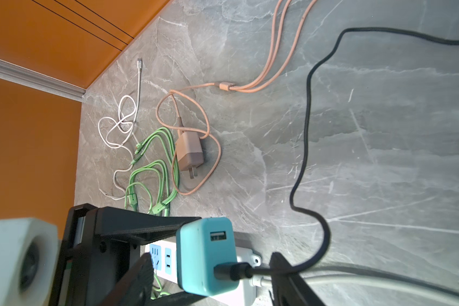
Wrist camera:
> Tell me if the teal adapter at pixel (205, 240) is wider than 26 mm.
yep
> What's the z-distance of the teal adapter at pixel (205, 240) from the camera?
112 mm
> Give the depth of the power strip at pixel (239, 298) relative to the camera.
193 mm
